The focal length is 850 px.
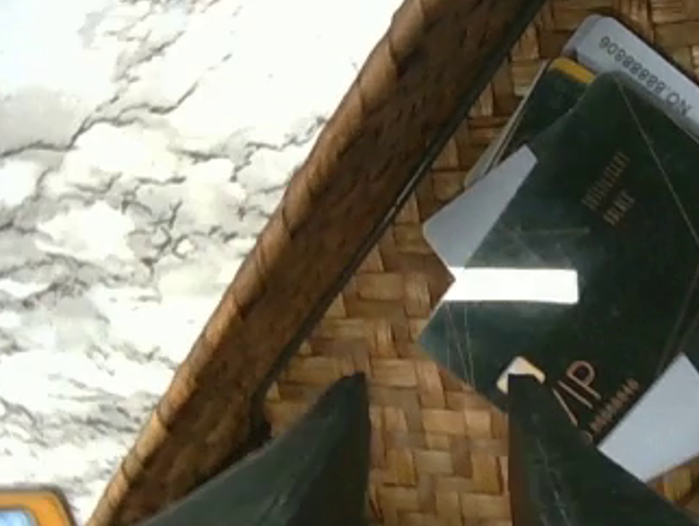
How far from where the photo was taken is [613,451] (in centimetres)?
21.1

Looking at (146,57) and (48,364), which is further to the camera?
(48,364)

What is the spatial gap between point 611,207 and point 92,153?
0.507 feet

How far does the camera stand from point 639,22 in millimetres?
184

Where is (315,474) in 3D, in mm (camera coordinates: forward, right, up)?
(99, -4, -24)

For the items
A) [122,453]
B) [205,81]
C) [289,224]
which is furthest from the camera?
[122,453]

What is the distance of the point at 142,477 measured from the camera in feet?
0.615

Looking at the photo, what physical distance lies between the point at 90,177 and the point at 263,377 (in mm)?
80

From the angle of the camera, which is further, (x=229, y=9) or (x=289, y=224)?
(x=229, y=9)

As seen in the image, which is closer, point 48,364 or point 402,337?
point 402,337

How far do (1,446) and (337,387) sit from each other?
0.756 feet

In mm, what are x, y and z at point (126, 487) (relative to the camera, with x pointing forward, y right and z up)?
(187, -46, -48)

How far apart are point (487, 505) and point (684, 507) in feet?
0.194

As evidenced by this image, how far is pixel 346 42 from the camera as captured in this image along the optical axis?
0.714 ft

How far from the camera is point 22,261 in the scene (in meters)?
0.291

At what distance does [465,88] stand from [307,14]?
1.89 inches

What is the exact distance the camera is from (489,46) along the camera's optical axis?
0.193 m

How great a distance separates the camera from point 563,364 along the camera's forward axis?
209 mm

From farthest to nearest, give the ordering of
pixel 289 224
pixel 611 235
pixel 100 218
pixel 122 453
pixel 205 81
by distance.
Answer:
pixel 122 453, pixel 100 218, pixel 205 81, pixel 611 235, pixel 289 224

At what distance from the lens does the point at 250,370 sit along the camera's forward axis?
221 millimetres

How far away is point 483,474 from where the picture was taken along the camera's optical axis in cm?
23.8

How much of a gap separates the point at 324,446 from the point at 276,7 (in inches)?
5.73

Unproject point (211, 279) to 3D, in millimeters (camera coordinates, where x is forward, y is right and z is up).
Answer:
(260, -40, -5)
